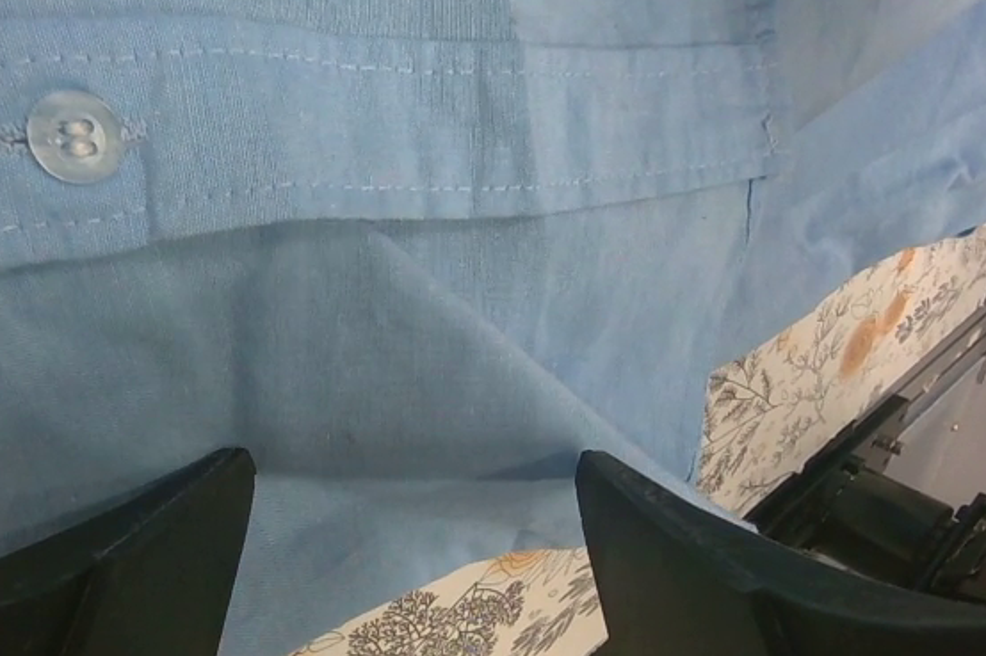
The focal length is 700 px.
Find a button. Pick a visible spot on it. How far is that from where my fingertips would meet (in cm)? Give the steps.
Where the fingertips would meet: pixel (410, 466), depth ≈ 14.9 cm
Button: pixel (77, 144), depth ≈ 10.0 cm
Forward = object depth − fingertip depth = 10.0 − 14.9 = -4.9 cm
Right of the fingertips ≈ -4.8 cm
Down from the fingertips ≈ -5.2 cm
Straight-line distance = √(forward² + right² + down²) = √((-4.9)² + (-4.8)² + (-5.2)²) = 8.6 cm
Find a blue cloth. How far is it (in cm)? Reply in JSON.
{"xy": [424, 240], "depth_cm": 14.4}
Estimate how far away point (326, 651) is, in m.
0.20
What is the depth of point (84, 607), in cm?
7.9
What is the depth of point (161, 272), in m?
0.12
